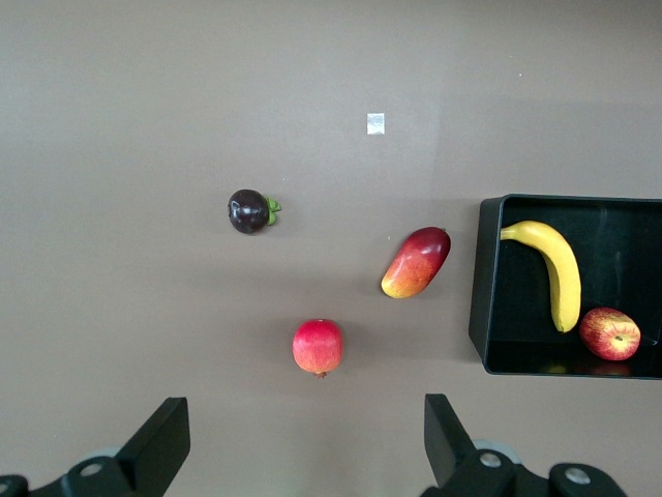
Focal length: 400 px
quick one: gripper goes right, does it move away from the red mango at pixel (421, 256)? Answer yes or no.
No.
Considering only straight-line distance, is the pomegranate at pixel (318, 337) within 10 inches of the gripper's fingertips? Answer yes or no.
No.
Considering only down and up in the image, which one brings the gripper closer to the red mango at pixel (421, 256)?
Up.
